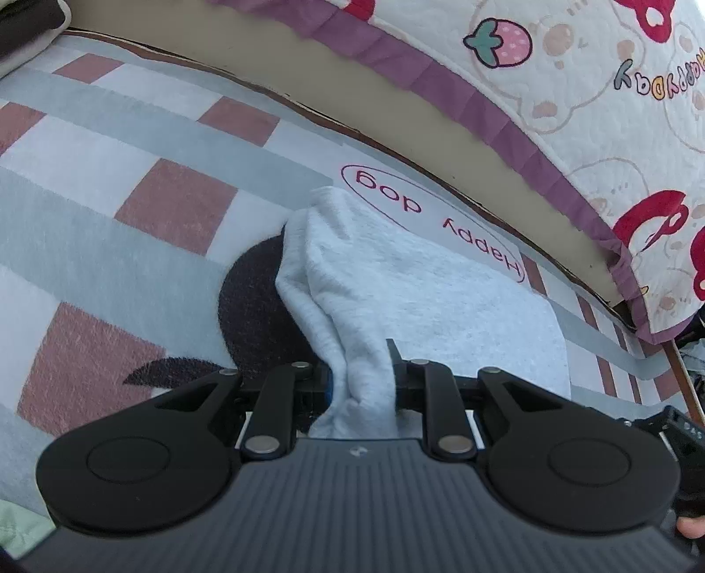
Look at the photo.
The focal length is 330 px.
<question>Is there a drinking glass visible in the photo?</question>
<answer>No, there is not.</answer>
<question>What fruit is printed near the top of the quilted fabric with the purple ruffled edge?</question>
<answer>A pink strawberry with green leaves is printed on it.</answer>
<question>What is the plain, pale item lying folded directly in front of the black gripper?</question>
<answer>A folded piece of cloth.</answer>
<question>What's the depth of the quilted cover at x=595, y=110 in this frame (m)? Leave out the unit.</question>
<answer>0.317</answer>
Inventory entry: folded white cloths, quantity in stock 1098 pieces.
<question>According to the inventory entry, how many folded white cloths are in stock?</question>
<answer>The entry lists 1098 pieces in stock.</answer>
